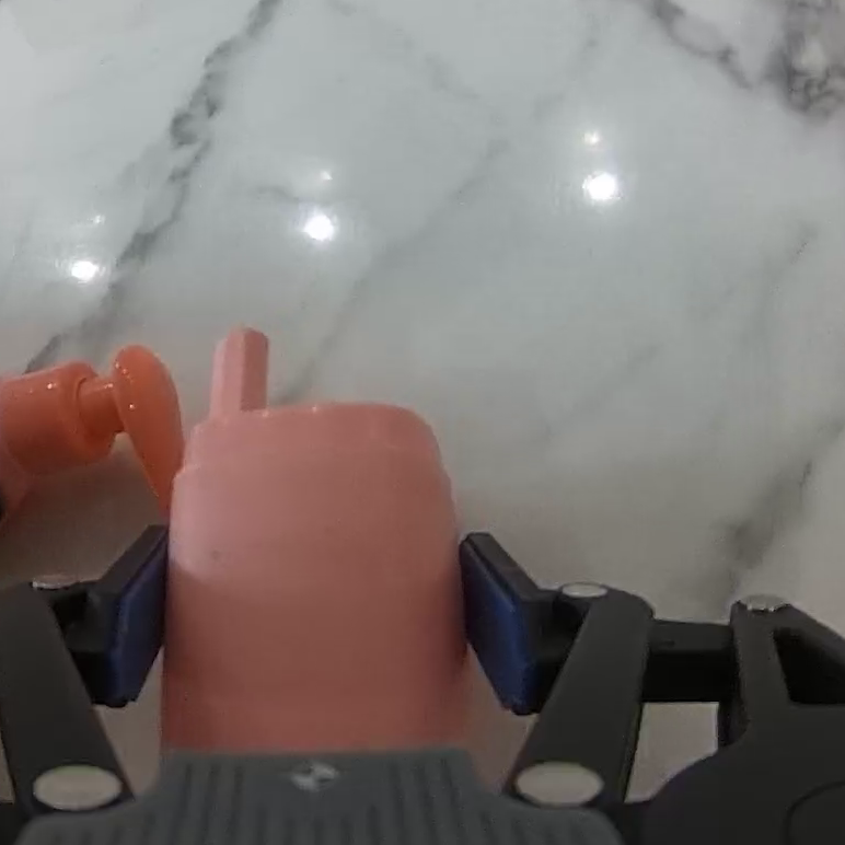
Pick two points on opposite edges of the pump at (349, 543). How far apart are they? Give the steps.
Real span ≈ 4.2 cm
Endpoints: (169, 541), (456, 545)
Span in pixels = √((456 − 169)² + (545 − 541)²) = 287 px
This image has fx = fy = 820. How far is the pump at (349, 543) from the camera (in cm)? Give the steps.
Distance from the camera = focal length × real span / span in pixels = 820 × 4.2 / 287 = 12.0 cm
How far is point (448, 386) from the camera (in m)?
0.18
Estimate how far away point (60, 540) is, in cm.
19.4
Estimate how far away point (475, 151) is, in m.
0.21
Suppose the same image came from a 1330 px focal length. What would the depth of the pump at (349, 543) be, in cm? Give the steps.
Distance from the camera = focal length × real span / span in pixels = 1330 × 4.2 / 287 = 19.5 cm
